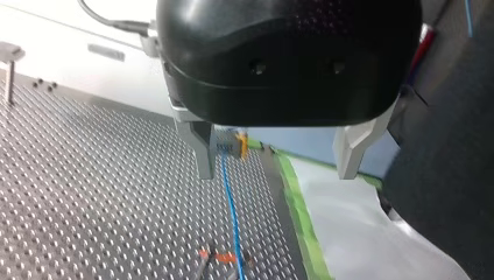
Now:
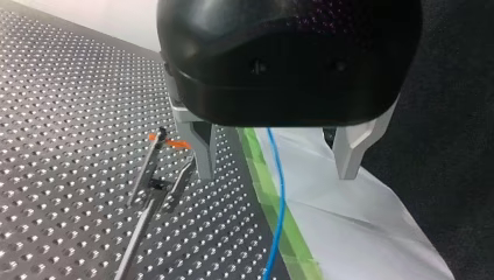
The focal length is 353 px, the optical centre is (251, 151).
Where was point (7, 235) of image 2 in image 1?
out of view
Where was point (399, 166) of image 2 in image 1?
[461, 234]
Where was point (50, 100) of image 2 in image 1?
[123, 188]
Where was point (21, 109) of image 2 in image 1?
[99, 198]
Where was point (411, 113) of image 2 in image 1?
[469, 179]
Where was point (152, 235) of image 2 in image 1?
out of view
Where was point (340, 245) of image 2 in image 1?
out of view
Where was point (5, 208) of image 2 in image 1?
out of view
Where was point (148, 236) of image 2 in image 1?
out of view
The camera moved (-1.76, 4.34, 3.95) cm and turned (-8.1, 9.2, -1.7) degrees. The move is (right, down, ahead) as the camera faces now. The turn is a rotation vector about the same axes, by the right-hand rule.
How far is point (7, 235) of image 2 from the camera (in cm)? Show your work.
In image 1: out of view, so can't triangulate
Estimated depth ≈ 30.0 cm
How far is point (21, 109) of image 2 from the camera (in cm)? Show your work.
In image 1: (99, 198)
Lens distortion: small
Corrected for the turn = (99, 198) rotated by (8.1, -9.2, 1.7) degrees = (27, 144)
Disparity in y = 144 − 109 = 35 px
Pixels from centre = 144 − 151 = -7 px
Depth = (focal length × move down − pixels from centre × move ahead) / disparity = (353 × 4.34 − (-7) × 3.95) / 35 = (1532.02 − (-27.65)) / 35 = 1559.67 / 35 = 44.6 cm
